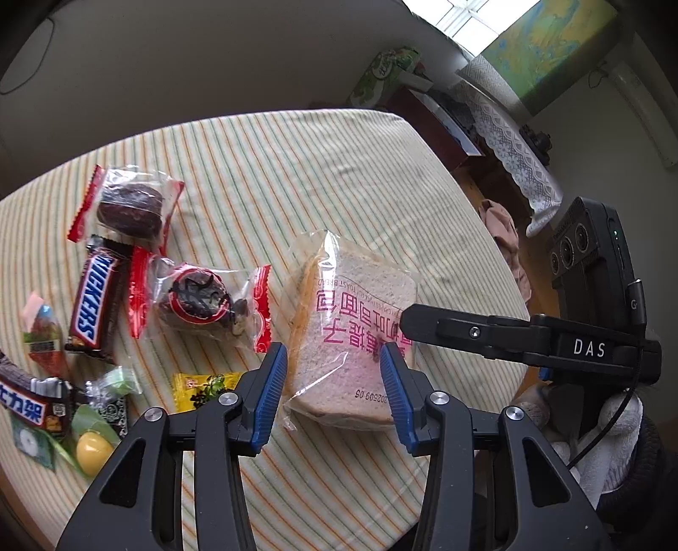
The surface at x=399, y=482 has a depth from the camera of 0.148 meters.
The surface at x=540, y=268 has a depth from the camera of 0.994 meters.
The surface at x=443, y=357 has a depth from the camera of 0.208 meters.
The surface at x=285, y=70 has a depth from the camera of 0.502 meters.
The surface at x=351, y=169 has a depth from the camera of 0.243 meters.
The surface at x=278, y=321 has a depth from the camera of 0.160 meters.
